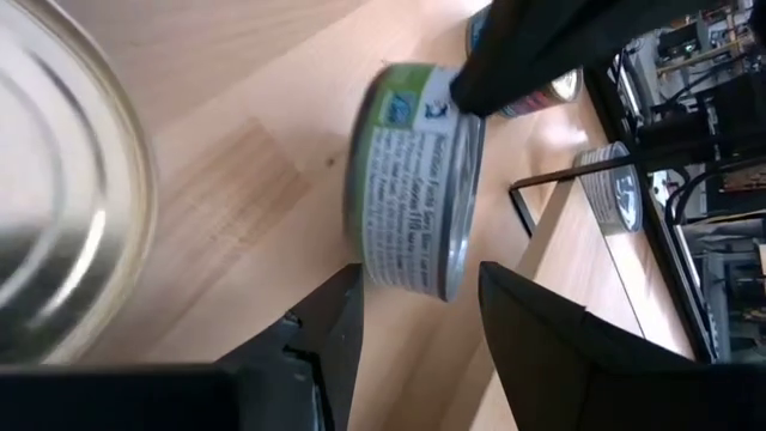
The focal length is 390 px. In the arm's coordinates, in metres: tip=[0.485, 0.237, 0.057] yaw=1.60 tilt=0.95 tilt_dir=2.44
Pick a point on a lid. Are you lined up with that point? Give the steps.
Lid: at (76, 167)
Going straight down, the gripper lands at: (305, 294)
Offset right in the image ≈ -0.076 m
Offset up in the image ≈ 0.028 m
Image right, in the arm's axes = (cos(yaw), sin(yaw)) = (cos(1.60), sin(1.60)) = (-0.029, 1.000)
Image up, in the arm's axes = (-sin(yaw), cos(yaw)) = (-1.000, -0.029)
Move = offset right × image right + offset up × image up = -0.076 × (-0.029, 1.000) + 0.028 × (-1.000, -0.029) = (-0.026, -0.077) m
New position = tip + move = (0.485, 0.237) + (-0.026, -0.077) = (0.459, 0.160) m
Length of the move = √((-0.026)² + (-0.077)²) = 0.081 m
Lined up (within 0.02 m)? 0.081 ≥ 0.02, so no
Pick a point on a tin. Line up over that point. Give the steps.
Tin: at (415, 139)
Going straight down, the gripper lands at: (305, 294)
Offset right in the image ≈ -0.003 m
Offset up in the image ≈ 0.041 m
Image right, in the arm's axes = (cos(yaw), sin(yaw)) = (cos(1.60), sin(1.60)) = (-0.029, 1.000)
Image up, in the arm's axes = (-sin(yaw), cos(yaw)) = (-1.000, -0.029)
Move = offset right × image right + offset up × image up = -0.003 × (-0.029, 1.000) + 0.041 × (-1.000, -0.029) = (-0.041, -0.004) m
New position = tip + move = (0.485, 0.237) + (-0.041, -0.004) = (0.444, 0.233) m
Length of the move = √((-0.041)² + (-0.004)²) = 0.041 m
Already lined up (within 0.02 m)? 0.041 ≥ 0.02, so no
